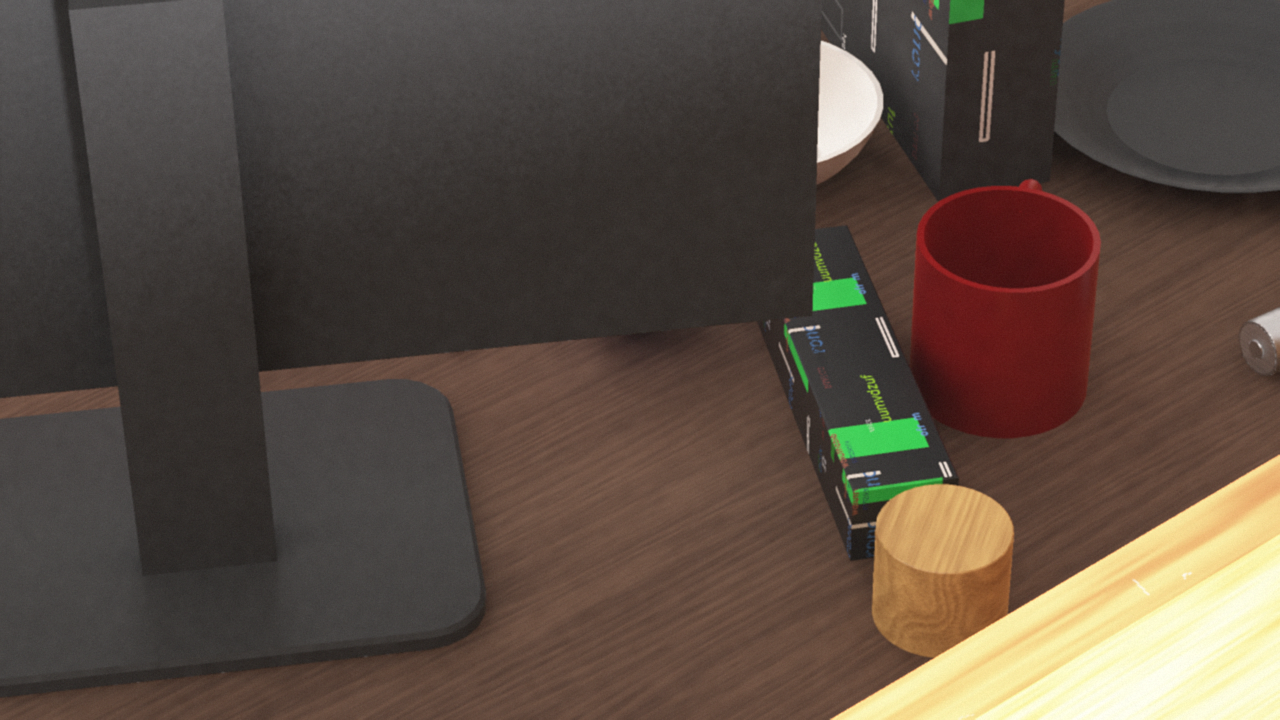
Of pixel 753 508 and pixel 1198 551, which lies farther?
pixel 753 508

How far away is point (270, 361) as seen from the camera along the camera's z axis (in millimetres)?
1345

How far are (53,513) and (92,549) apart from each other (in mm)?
30

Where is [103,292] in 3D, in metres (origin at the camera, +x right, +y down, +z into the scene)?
(-0.210, -0.026, 1.312)

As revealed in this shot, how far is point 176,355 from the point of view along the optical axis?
1.303 m

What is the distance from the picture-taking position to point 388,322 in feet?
4.405

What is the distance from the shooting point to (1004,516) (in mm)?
1338

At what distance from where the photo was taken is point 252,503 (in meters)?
1.354

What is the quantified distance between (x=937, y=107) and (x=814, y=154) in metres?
0.252

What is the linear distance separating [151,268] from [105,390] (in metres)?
0.216

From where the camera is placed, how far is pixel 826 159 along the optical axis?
1.553 m

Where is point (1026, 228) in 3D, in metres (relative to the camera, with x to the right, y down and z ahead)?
(0.170, -0.058, 1.472)

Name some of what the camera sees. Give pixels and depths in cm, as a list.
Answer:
- box (855, 395): 141.2 cm

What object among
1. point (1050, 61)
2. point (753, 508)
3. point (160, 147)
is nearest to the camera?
point (160, 147)

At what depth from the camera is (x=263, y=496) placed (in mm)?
1353

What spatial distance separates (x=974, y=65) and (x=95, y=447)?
1.441ft

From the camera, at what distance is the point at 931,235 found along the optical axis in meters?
1.454

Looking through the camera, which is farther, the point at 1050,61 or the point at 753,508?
the point at 1050,61
